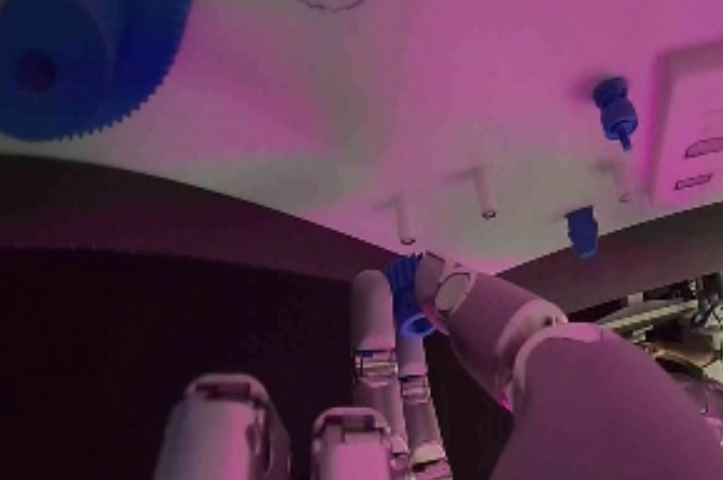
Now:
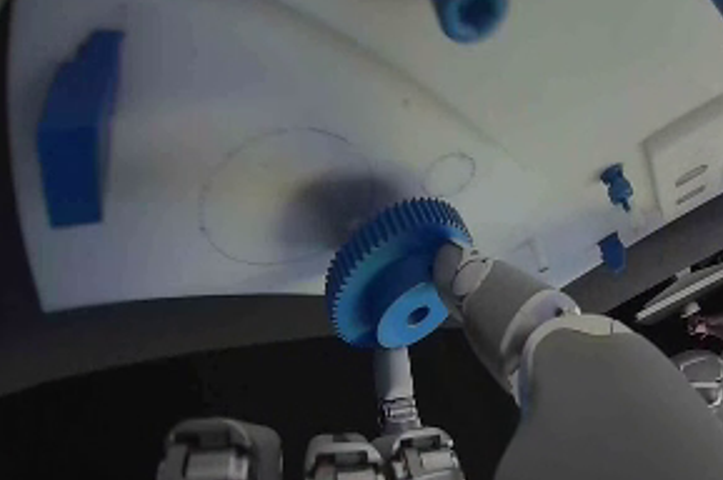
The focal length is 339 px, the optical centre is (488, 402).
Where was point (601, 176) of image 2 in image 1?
[600, 91]
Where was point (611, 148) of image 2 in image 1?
[625, 40]
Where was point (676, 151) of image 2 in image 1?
[707, 89]
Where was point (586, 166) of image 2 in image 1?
[583, 55]
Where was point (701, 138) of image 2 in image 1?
out of view
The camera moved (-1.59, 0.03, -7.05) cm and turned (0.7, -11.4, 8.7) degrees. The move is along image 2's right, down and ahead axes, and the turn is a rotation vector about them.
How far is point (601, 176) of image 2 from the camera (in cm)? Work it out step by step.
In image 1: (600, 91)
Lens distortion: too large to triangulate
Estimated depth ~ 16.8 cm
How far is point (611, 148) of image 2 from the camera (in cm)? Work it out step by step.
In image 1: (625, 40)
Lens distortion: too large to triangulate
Estimated depth ~ 14.4 cm
